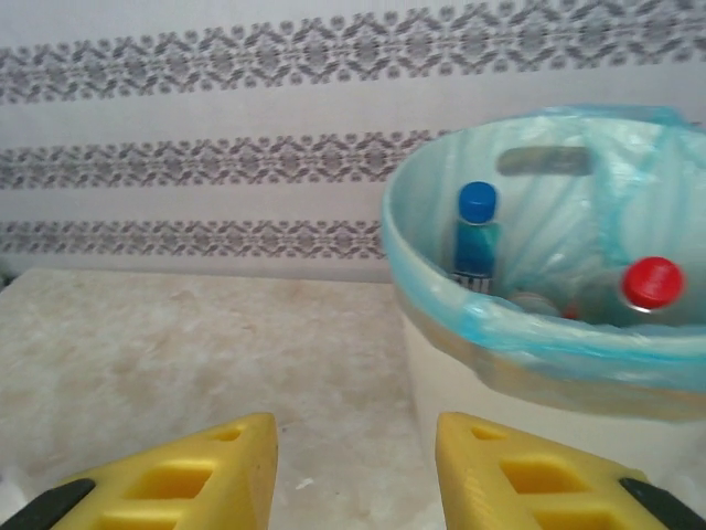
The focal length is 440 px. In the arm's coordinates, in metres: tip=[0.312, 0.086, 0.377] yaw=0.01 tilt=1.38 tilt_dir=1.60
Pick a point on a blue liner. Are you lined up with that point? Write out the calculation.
Blue liner: pixel (496, 331)
Where the gripper would land if it went straight down: below the picture
Offset right in the picture ≈ 0.064 m
Offset up in the picture ≈ 0.101 m
Picture right, in the arm's axes = (cos(yaw), sin(yaw)) = (cos(0.01), sin(0.01)) = (1.000, 0.010)
Picture up, in the arm's axes = (-sin(yaw), cos(yaw)) = (-0.010, 1.000)
Move = offset right × picture right + offset up × picture up = 0.064 × (1.000, 0.010) + 0.101 × (-0.010, 1.000) = (0.063, 0.102) m
Target = tip + move = (0.312, 0.086) + (0.063, 0.102) = (0.375, 0.188) m
Length of the move = √(0.063² + 0.102²) = 0.120 m
Lined up (within 0.02 m)? 0.120 ≥ 0.02, so no
